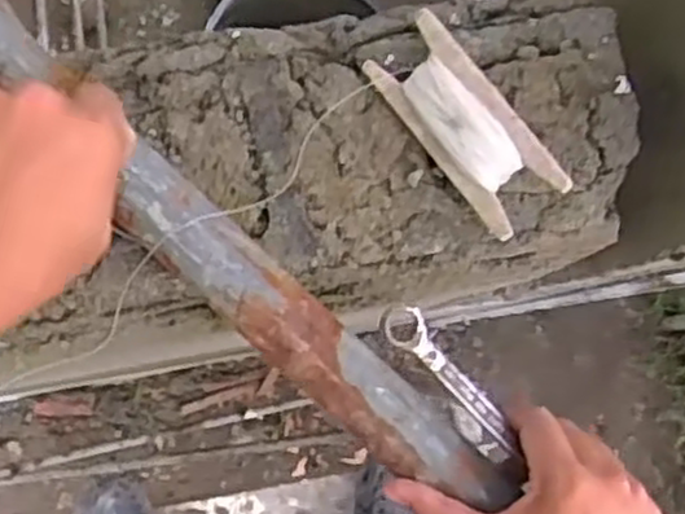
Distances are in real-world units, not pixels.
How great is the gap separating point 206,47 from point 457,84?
0.167m

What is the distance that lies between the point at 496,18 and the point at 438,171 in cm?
12.1

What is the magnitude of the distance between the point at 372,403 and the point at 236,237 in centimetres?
12.8

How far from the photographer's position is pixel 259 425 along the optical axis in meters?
2.925

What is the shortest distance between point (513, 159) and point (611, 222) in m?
0.121

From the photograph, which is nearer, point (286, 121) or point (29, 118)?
point (29, 118)

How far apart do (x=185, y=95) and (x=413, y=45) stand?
0.154 meters

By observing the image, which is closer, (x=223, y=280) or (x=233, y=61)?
(x=223, y=280)

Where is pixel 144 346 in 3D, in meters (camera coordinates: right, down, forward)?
(-0.619, 0.279, 2.912)

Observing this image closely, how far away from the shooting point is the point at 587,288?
1.617 m

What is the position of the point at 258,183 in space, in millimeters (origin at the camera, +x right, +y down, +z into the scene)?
(-55, -48, 610)

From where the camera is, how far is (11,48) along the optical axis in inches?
21.67

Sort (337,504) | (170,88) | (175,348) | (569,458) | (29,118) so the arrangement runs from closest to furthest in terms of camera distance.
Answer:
(29,118)
(569,458)
(170,88)
(337,504)
(175,348)

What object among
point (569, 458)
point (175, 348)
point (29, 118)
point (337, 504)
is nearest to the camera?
point (29, 118)

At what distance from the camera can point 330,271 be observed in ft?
2.015

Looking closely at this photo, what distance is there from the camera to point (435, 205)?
0.622m

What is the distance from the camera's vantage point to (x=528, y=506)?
0.537m

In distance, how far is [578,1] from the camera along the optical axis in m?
0.666

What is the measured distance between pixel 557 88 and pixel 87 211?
0.365 metres

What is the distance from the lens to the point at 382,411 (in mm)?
560

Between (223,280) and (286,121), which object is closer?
(223,280)

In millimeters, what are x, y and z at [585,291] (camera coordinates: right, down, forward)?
(415, 60, 1640)

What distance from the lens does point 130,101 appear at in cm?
60.7
